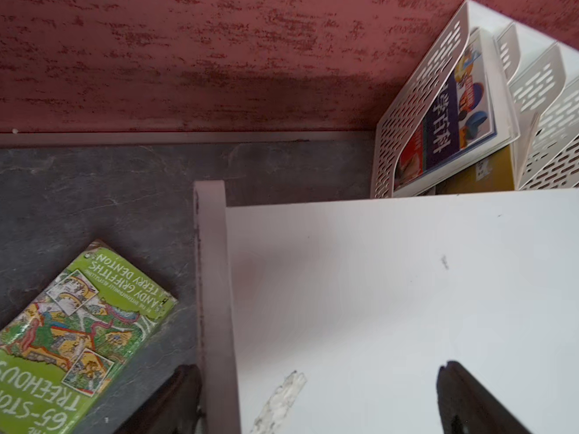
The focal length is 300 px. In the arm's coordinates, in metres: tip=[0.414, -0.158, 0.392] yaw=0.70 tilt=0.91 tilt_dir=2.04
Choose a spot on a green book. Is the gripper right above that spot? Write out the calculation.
Green book: pixel (30, 383)
Going straight down, the gripper lands at: (296, 370)
Offset right in the image ≈ -0.238 m
Offset up in the image ≈ -0.025 m
Image right, in the arm's axes = (cos(yaw), sin(yaw)) = (cos(0.70), sin(0.70)) = (0.765, 0.644)
Image up, in the arm's axes = (-sin(yaw), cos(yaw)) = (-0.644, 0.765)
Move = offset right × image right + offset up × image up = -0.238 × (0.765, 0.644) + (-0.025) × (-0.644, 0.765) = (-0.166, -0.172) m
Target = tip + move = (0.414, -0.158) + (-0.166, -0.172) = (0.248, -0.330) m
Distance to move = √((-0.166)² + (-0.172)²) = 0.239 m
Lined up (within 0.02 m)? 0.239 ≥ 0.02, so no
